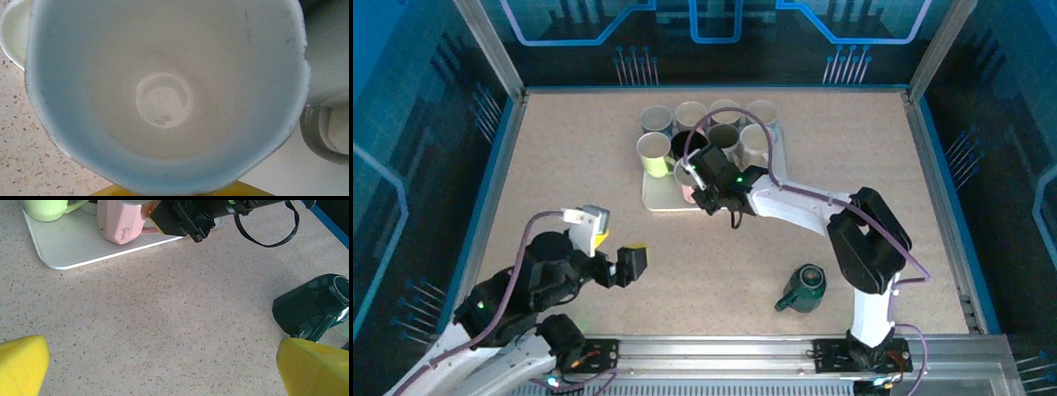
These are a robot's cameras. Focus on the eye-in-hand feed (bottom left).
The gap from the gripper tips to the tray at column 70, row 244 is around 32 centimeters.
